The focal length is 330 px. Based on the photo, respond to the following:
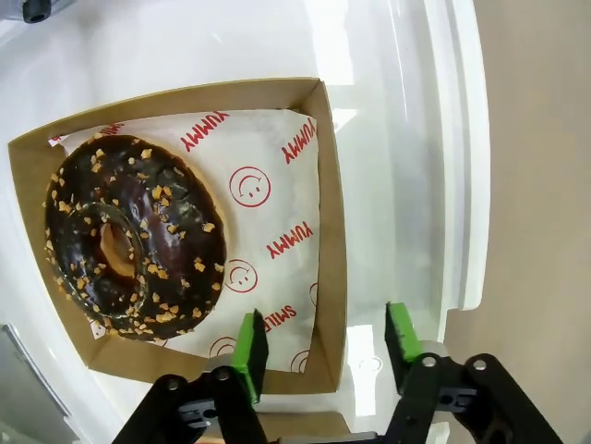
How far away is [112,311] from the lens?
126 millimetres

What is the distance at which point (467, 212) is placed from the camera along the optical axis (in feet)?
0.383

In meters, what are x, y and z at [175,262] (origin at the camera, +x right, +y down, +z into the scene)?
(-0.043, 0.013, 0.116)

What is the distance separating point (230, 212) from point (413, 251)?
83mm

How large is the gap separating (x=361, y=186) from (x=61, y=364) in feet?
0.837

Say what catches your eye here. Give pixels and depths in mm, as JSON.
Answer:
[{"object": "shallow brown cardboard tray", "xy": [334, 232], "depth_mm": 124}]

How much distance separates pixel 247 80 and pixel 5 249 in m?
0.205

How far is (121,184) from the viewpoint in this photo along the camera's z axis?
111 mm

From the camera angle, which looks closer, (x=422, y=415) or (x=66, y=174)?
(x=422, y=415)

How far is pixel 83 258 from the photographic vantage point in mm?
123

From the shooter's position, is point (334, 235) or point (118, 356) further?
point (118, 356)

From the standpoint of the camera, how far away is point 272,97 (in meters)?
0.116

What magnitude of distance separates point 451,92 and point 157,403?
14.3 cm

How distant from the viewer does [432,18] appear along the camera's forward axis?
0.096 m

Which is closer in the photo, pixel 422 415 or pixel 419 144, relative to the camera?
pixel 422 415

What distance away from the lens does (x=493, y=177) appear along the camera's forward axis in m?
0.137

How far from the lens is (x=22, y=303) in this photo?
0.182 metres

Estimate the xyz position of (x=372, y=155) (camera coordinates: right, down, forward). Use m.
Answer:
(0.032, -0.028, 0.131)
